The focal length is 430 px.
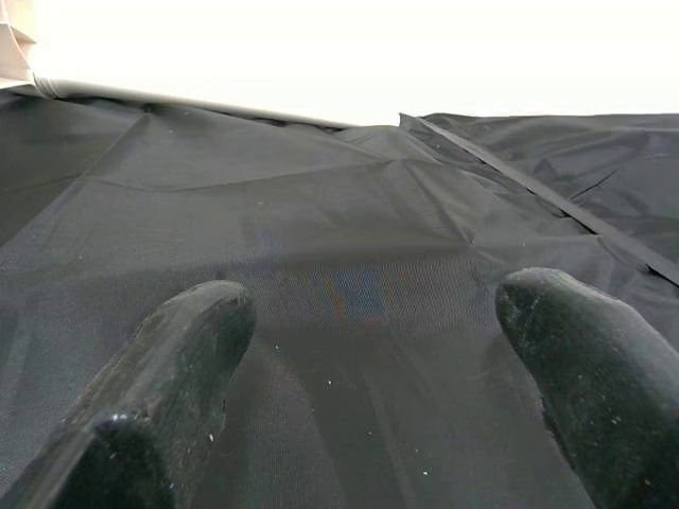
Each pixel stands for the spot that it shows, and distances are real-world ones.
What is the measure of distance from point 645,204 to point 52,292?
15.20 inches

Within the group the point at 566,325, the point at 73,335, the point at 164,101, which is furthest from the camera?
the point at 164,101

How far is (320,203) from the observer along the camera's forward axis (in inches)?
9.94

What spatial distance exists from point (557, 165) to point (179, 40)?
432 millimetres

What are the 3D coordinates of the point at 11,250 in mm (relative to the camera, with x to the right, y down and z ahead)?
(-134, 0, 173)

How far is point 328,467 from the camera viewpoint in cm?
12.3

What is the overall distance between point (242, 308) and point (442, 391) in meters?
0.090

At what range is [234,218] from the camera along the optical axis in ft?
0.734

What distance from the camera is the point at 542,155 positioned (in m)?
0.424

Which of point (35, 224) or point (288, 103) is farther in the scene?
point (288, 103)

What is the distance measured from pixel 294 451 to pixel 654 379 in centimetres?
9.7

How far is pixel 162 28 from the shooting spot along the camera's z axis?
0.481m

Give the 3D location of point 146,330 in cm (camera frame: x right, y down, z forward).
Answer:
(-3.3, 1.4, 7.2)

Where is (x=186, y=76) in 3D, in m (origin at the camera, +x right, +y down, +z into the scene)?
(-0.177, -0.202, 0.493)

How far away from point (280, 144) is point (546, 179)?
9.36 inches

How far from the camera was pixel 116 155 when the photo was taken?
0.954 feet

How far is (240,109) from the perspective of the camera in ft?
1.551

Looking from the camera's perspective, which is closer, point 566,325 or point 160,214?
point 566,325

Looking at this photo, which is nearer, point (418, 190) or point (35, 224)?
point (35, 224)

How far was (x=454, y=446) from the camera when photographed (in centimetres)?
13.1

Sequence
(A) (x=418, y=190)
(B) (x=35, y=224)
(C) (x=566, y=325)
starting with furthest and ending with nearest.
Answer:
(A) (x=418, y=190), (B) (x=35, y=224), (C) (x=566, y=325)

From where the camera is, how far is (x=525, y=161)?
421 millimetres

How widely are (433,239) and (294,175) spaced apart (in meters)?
0.108
